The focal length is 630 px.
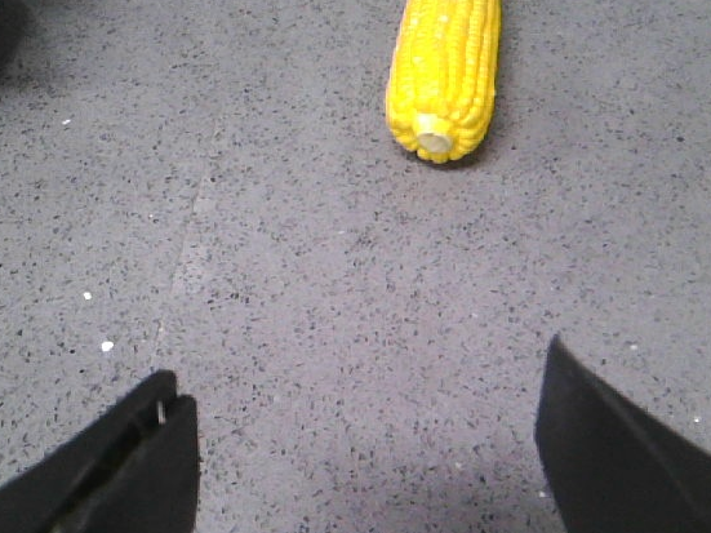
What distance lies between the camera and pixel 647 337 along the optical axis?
10.67 inches

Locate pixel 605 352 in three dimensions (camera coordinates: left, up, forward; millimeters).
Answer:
(-104, -36, 268)

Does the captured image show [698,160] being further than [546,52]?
No

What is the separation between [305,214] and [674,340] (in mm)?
170

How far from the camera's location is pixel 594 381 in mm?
103

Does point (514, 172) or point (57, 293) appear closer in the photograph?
point (57, 293)

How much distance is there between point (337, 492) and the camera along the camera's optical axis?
24.4 cm

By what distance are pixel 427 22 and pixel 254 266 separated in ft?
0.469

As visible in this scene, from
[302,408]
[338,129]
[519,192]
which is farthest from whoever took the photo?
[338,129]

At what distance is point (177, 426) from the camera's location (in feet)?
0.351

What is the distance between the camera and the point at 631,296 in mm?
281

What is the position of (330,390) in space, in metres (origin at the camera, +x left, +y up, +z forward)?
(0.010, -0.051, 0.262)

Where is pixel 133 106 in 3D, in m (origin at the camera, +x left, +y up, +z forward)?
(0.119, 0.086, 0.339)

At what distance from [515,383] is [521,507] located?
0.047 meters

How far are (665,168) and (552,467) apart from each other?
249mm

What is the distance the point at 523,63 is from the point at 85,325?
0.262 metres

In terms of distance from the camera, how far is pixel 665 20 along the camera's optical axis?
366 mm

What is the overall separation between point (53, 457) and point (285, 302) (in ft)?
0.646

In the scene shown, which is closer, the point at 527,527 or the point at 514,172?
the point at 527,527

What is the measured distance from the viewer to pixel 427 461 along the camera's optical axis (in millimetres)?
248

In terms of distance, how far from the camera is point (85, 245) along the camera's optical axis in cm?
29.7

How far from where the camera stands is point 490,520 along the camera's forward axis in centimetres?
23.8

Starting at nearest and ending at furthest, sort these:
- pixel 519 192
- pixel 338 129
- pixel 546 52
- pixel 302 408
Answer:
pixel 302 408 → pixel 519 192 → pixel 338 129 → pixel 546 52
